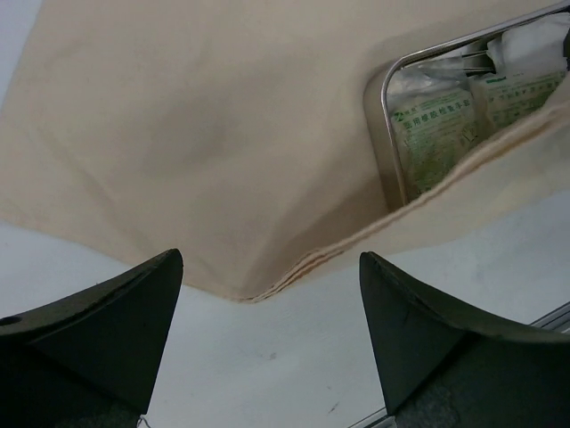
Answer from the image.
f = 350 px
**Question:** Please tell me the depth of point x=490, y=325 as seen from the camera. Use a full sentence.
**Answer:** From where the picture was taken, point x=490, y=325 is about 7.1cm away.

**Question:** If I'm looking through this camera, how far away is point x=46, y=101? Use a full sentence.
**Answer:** The camera sees point x=46, y=101 at a depth of 24.5cm.

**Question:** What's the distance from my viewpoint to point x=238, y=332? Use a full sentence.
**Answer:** In this image, the depth of point x=238, y=332 is roughly 33.3cm.

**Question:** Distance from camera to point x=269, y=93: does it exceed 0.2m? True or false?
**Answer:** True

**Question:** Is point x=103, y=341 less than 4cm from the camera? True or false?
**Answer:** False

